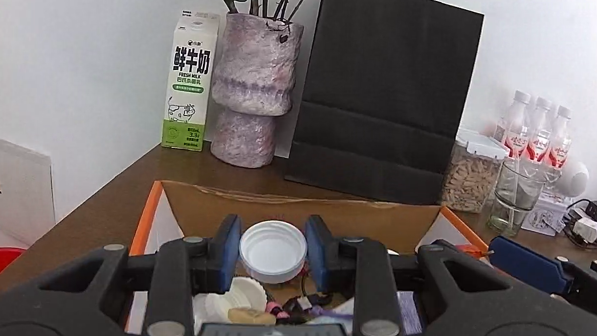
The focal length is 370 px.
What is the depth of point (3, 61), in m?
0.739
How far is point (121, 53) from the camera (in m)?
0.689
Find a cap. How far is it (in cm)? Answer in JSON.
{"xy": [274, 251], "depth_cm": 13.9}
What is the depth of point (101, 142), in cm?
75.1
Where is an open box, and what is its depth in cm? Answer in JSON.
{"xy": [395, 219], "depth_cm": 39.5}
